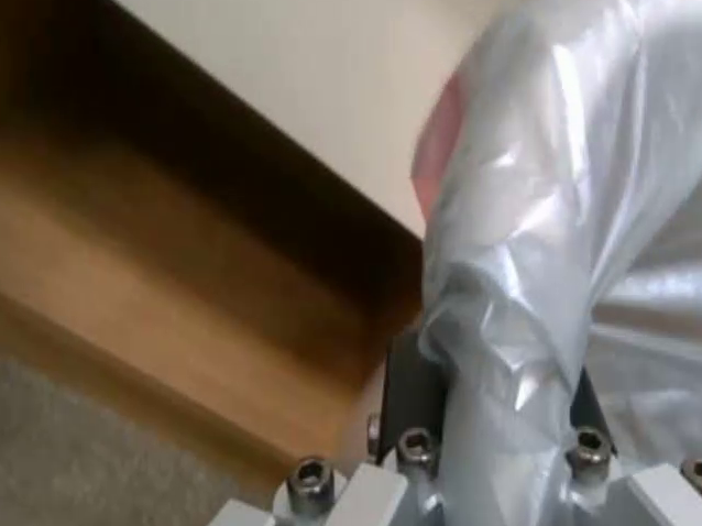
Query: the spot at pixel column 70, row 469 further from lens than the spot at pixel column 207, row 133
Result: no
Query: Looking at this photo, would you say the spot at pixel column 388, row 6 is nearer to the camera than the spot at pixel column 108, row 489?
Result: yes
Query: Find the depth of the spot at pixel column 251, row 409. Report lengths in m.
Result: approx. 0.462 m
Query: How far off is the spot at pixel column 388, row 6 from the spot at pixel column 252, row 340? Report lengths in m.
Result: approx. 0.293 m
